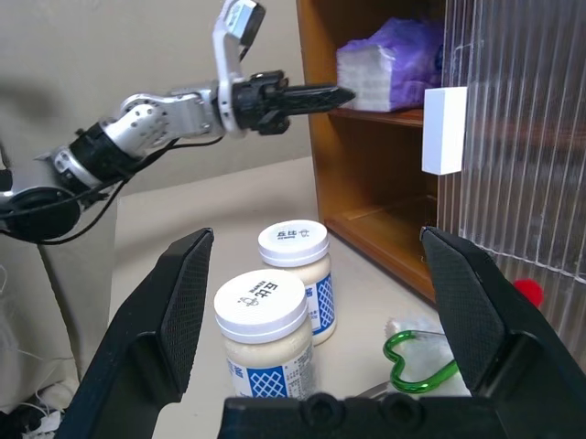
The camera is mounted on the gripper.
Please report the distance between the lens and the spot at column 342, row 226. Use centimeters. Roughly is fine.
roughly 42 cm
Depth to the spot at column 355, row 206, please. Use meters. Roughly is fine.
roughly 0.45 m
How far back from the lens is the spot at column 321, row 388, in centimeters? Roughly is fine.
roughly 25 cm
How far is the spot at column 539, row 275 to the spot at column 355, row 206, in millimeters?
roughly 257 mm
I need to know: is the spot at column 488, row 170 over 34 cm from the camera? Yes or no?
no
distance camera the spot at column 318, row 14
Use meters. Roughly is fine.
roughly 0.36 m
